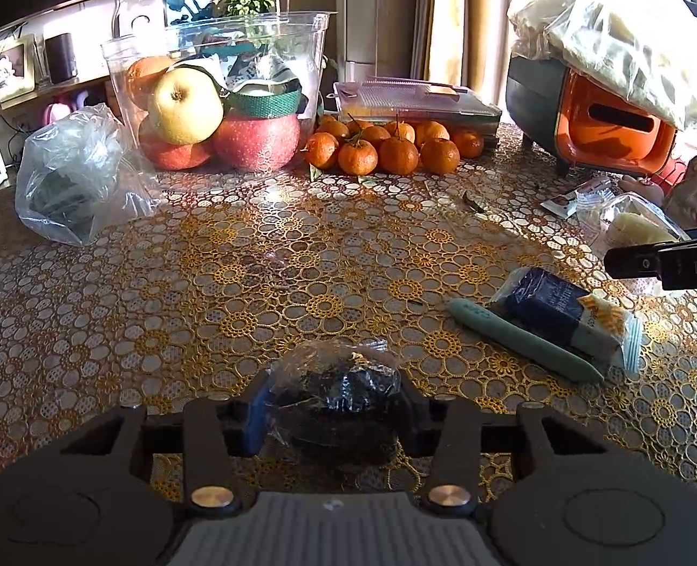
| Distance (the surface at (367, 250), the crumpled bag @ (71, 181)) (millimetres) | 230 |
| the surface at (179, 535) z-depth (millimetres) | 49 |
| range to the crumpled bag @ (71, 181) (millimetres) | 248 |
